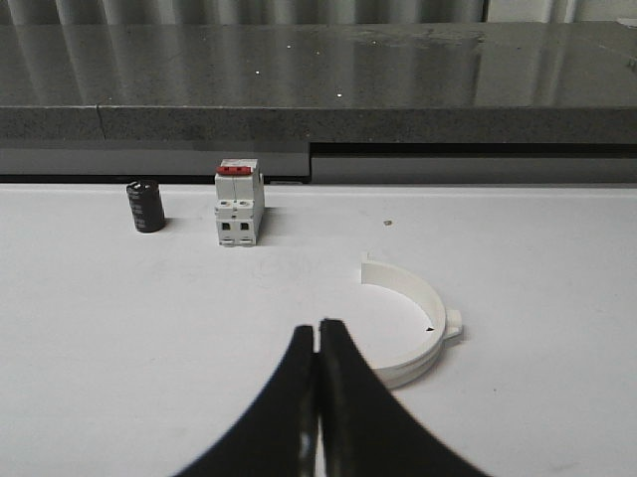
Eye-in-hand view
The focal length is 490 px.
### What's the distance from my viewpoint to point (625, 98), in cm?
The depth is 53.3 cm.

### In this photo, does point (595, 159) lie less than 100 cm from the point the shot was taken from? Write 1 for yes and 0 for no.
1

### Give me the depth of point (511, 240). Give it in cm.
Looks like 47.3 cm.

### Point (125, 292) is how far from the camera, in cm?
Roughly 41.3 cm.

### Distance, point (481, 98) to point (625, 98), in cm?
They're about 15.2 cm apart.

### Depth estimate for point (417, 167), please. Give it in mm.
Roughly 574 mm from the viewpoint.

